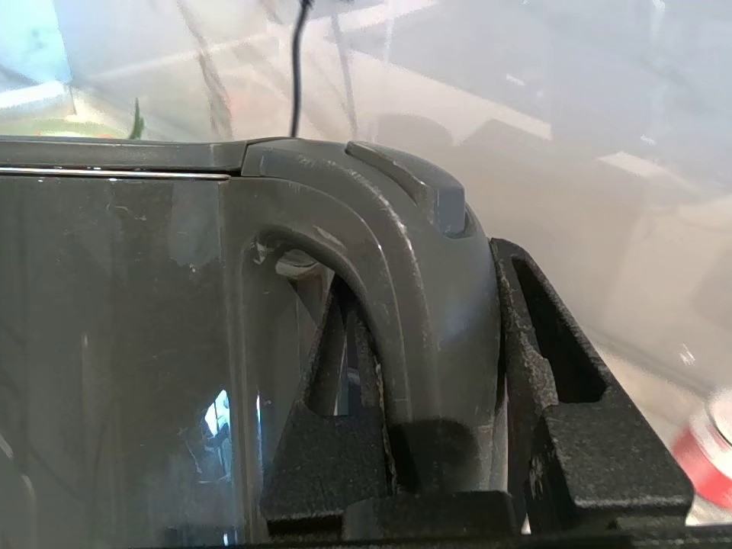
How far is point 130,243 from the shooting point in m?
0.129

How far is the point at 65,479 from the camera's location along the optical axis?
147 mm

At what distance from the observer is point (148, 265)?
0.129 meters

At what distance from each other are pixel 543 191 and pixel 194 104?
1.313ft

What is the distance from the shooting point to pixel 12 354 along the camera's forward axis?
0.142 m

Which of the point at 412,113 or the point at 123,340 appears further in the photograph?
the point at 412,113

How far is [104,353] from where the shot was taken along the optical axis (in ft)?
0.447

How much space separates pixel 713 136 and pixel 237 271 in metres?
0.356

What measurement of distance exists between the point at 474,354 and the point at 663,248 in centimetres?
36.4

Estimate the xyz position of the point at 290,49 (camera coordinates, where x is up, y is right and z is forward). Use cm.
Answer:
(21.3, -7.1, 47.0)

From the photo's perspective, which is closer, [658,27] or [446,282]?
[446,282]

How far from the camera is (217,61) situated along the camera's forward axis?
521mm

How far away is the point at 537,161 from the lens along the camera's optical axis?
1.319 ft

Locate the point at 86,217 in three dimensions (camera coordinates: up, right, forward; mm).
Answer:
(14, -71, 130)

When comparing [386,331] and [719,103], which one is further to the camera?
[719,103]

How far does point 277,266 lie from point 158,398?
49 mm

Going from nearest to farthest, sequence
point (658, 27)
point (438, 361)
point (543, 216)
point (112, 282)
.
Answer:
1. point (438, 361)
2. point (112, 282)
3. point (658, 27)
4. point (543, 216)

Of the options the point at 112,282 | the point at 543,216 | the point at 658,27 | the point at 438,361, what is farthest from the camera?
the point at 543,216

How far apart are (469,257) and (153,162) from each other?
81 millimetres

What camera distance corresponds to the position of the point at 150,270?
0.424 ft

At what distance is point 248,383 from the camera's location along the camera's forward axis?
131 millimetres

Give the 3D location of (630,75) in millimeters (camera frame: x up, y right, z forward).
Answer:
(142, 189, 336)
